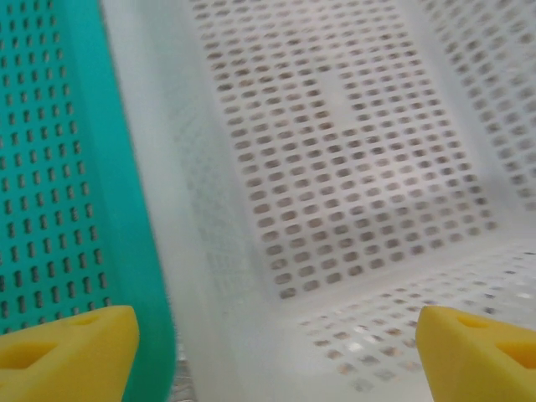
Q1. If the end effector travels 20cm straight along where it's pointed, does it stop short of the teal basket near [79, 255]?
A1. nope

Q2. Sideways move to line up with the teal basket near [79, 255], please. Round it. Answer in a sentence.
A2. I need to move sideways to line up with the teal basket near [79, 255], and the move is 12cm left.

Q3. How far is the white basket near [336, 150] from where the fingertips are? Round it. Answer in a sentence.
A3. The gap between the jaw tips and the white basket near [336, 150] is about 17cm.

